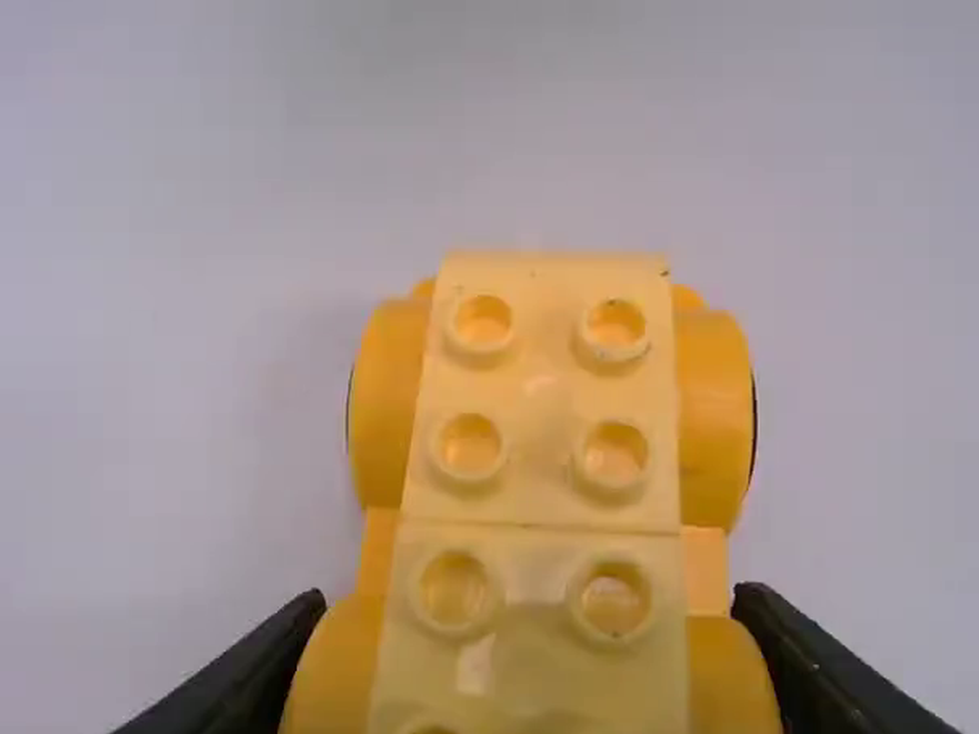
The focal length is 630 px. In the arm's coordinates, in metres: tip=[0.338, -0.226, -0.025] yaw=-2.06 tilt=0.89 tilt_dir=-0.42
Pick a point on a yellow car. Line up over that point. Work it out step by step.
Yellow car: at (542, 404)
Going straight down, the gripper lands at: (533, 621)
Offset right in the picture ≈ 0.004 m
Offset up in the picture ≈ 0.022 m
Picture right, in the arm's axes = (cos(yaw), sin(yaw)) = (cos(-2.06), sin(-2.06)) = (-0.470, -0.883)
Picture up, in the arm's axes = (-sin(yaw), cos(yaw)) = (0.883, -0.470)
Move = offset right * picture right + offset up * picture up = 0.004 * (-0.470, -0.883) + 0.022 * (0.883, -0.470) = (0.018, -0.014) m
Goal = tip + move = (0.338, -0.226) + (0.018, -0.014) = (0.356, -0.240) m
Distance to move = sqrt(0.018^2 + (-0.014)^2) = 0.023 m
Already lined up (within 0.02 m)? 0.023 >= 0.02, so no
